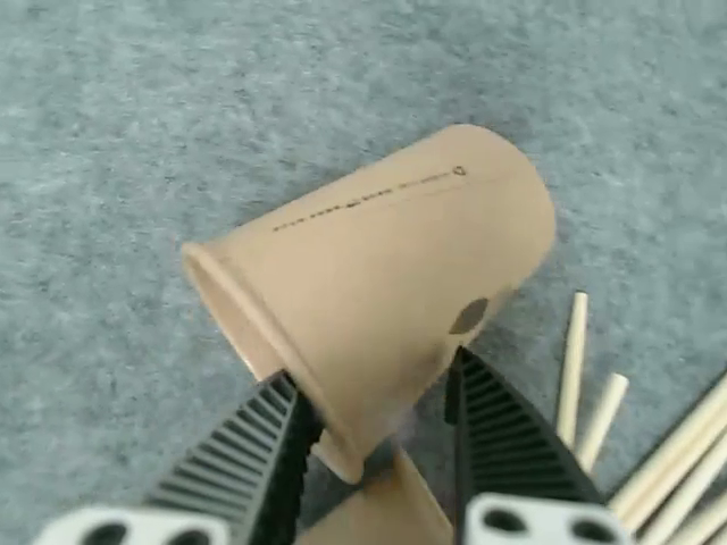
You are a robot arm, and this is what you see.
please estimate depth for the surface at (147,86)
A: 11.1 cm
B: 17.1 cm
B
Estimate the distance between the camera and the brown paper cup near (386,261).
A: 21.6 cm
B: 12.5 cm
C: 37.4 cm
B
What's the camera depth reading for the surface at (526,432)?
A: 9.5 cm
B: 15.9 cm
A
